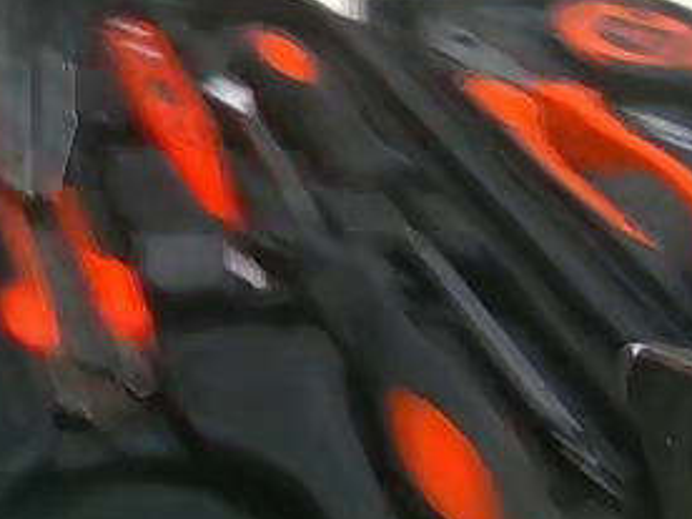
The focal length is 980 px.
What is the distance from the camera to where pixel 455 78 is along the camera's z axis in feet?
1.010

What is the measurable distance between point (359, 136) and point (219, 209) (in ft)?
0.175

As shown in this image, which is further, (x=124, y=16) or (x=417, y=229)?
(x=124, y=16)

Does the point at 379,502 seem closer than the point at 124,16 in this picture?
Yes

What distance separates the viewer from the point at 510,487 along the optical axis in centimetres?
17.0

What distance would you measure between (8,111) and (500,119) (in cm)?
13.8

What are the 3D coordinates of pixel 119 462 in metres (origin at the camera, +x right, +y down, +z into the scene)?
(-0.040, 0.036, 0.170)

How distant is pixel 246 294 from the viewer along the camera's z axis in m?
0.218

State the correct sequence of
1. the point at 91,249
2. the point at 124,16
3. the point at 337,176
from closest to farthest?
the point at 91,249 → the point at 337,176 → the point at 124,16

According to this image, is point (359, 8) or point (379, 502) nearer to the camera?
point (379, 502)

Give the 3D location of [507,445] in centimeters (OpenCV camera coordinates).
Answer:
(2.8, 3.3, 17.9)

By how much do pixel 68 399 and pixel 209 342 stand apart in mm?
31

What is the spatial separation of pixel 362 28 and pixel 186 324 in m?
0.155

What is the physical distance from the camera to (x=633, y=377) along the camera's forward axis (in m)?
0.105

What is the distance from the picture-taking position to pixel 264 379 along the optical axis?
0.613ft

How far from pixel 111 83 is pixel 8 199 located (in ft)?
0.235

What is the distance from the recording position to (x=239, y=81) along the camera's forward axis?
291 millimetres

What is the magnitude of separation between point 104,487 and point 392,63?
180 millimetres

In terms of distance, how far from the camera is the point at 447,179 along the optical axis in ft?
0.864

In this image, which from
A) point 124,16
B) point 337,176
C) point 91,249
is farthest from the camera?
point 124,16

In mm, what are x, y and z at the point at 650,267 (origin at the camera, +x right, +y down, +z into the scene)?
(70, 2, 240)

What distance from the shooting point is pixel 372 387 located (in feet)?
0.621

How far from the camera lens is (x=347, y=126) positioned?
27.1cm
